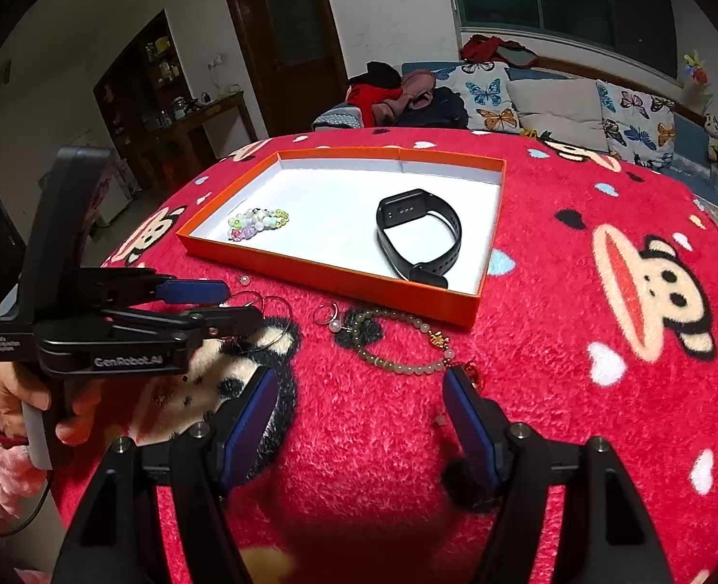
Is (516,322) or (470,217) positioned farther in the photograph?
(470,217)

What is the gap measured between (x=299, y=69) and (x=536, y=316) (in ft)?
8.489

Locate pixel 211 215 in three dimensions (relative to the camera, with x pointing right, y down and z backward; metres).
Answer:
(-0.174, -0.091, -0.309)

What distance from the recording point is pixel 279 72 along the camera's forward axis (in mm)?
1925

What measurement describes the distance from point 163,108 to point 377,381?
3.181 meters

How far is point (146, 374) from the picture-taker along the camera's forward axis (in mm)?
105

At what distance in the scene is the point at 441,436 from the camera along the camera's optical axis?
5.05 inches

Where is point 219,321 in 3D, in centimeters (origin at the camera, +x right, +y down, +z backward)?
(-8.0, 1.6, -15.4)

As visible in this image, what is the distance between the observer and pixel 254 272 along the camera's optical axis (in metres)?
0.241

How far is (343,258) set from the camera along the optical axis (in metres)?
0.229

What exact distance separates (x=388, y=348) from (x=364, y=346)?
15 mm

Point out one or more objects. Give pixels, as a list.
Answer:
- jade bracelet (401, 347)

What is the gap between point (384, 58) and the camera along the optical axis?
4.989 ft

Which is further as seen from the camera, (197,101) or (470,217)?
(197,101)

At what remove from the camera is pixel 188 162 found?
179.9 centimetres

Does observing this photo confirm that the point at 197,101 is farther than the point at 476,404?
Yes

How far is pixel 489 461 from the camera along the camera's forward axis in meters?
0.065

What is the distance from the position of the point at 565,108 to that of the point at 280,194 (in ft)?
5.533
